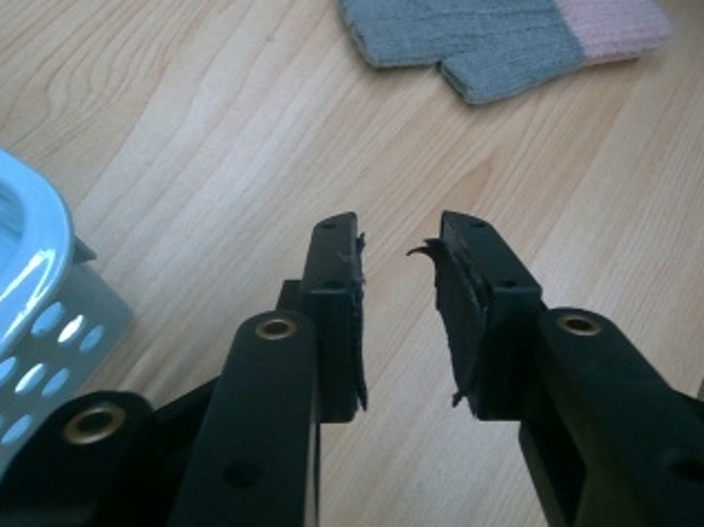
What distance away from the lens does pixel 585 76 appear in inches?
9.20

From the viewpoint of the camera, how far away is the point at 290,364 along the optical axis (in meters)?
0.068

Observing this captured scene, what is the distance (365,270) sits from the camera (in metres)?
0.186

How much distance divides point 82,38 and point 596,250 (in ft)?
0.776

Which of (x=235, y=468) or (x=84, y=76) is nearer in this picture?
(x=235, y=468)

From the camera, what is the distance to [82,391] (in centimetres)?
16.0

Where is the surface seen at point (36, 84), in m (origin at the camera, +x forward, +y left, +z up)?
(0.195, 0.126, 0.072)

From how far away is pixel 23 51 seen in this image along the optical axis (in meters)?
0.199

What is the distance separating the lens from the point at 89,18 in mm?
208

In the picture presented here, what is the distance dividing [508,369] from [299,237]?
0.119 m

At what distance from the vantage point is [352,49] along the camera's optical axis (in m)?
0.220

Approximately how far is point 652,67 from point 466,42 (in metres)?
0.105

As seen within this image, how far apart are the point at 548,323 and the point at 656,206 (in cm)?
17.9

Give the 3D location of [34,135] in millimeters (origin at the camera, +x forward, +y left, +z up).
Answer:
(187, 122, 49)

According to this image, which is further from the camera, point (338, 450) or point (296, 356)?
point (338, 450)

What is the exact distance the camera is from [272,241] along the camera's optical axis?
18.5cm

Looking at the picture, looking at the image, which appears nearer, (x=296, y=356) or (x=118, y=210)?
(x=296, y=356)

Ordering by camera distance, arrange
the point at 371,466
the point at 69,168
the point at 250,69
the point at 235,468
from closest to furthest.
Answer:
1. the point at 235,468
2. the point at 371,466
3. the point at 69,168
4. the point at 250,69

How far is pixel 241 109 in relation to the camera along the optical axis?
7.97 inches

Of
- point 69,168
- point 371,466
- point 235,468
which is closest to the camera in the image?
point 235,468

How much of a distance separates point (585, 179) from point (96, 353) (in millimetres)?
207

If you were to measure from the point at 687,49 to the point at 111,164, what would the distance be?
29.0cm

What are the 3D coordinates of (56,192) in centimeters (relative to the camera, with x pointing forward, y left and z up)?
(9.4, 5.7, 1.4)
